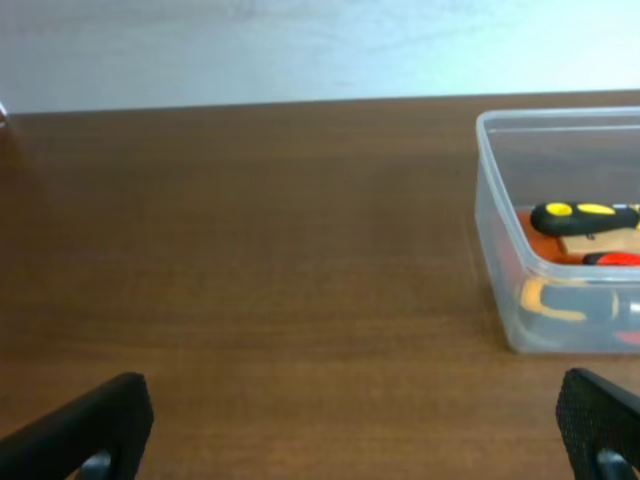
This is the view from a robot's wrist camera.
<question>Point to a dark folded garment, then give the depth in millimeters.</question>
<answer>no dark folded garment in view</answer>
